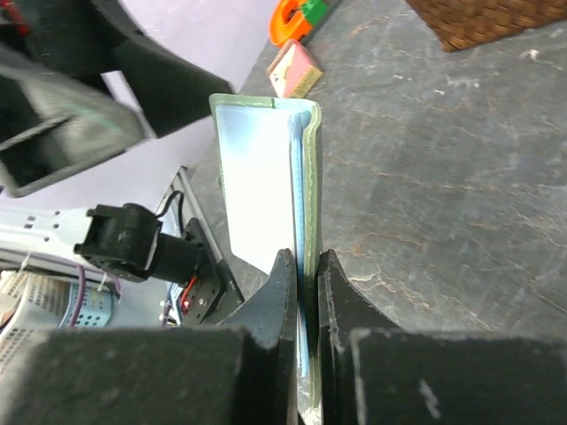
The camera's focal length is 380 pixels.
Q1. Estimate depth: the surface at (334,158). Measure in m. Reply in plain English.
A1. The surface at (334,158) sits about 0.404 m away.

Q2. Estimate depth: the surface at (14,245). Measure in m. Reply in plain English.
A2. The surface at (14,245) sits about 0.478 m away.

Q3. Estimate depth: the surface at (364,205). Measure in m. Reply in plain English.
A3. The surface at (364,205) sits about 0.341 m away.

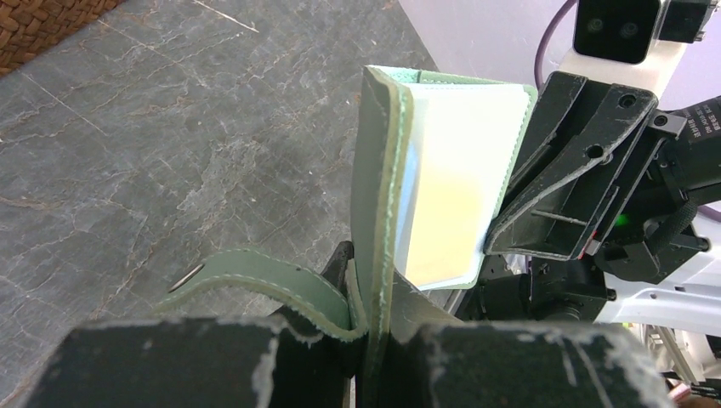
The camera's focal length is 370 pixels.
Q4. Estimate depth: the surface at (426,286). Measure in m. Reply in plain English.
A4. The surface at (426,286) sits about 0.175 m away.

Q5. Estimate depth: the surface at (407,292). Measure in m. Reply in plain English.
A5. The surface at (407,292) sits about 0.093 m away.

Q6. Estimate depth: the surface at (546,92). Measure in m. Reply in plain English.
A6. The surface at (546,92) sits about 0.219 m away.

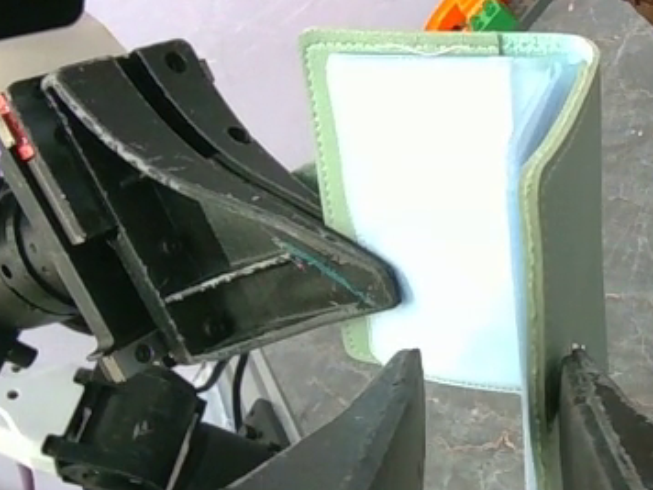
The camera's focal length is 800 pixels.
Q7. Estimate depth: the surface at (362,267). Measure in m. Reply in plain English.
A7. The surface at (362,267) sits about 0.226 m away.

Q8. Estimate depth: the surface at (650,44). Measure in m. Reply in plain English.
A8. The surface at (650,44) sits about 0.453 m away.

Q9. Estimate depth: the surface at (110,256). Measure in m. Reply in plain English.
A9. The surface at (110,256) sits about 0.271 m away.

